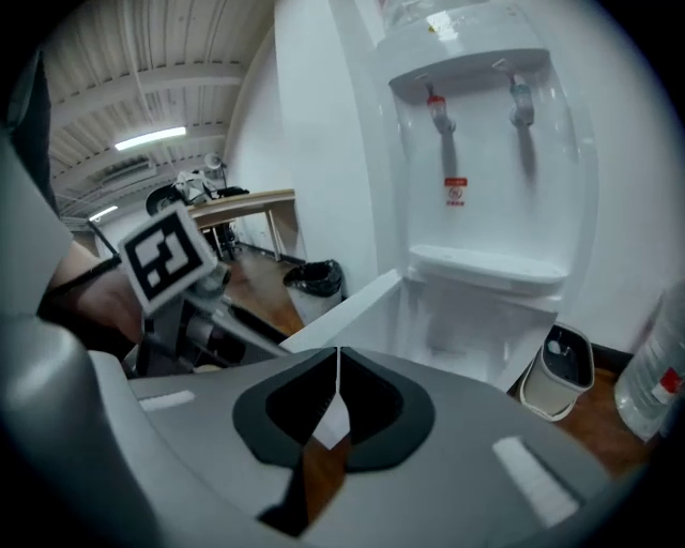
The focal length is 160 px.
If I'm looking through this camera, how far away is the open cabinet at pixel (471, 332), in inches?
8.4 inches
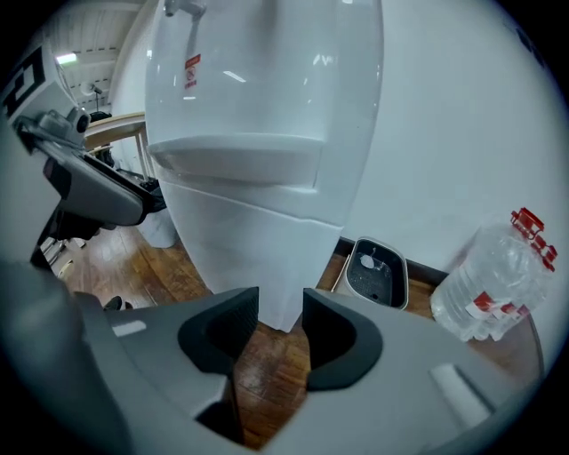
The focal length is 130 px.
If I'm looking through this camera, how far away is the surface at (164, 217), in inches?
18.6 inches
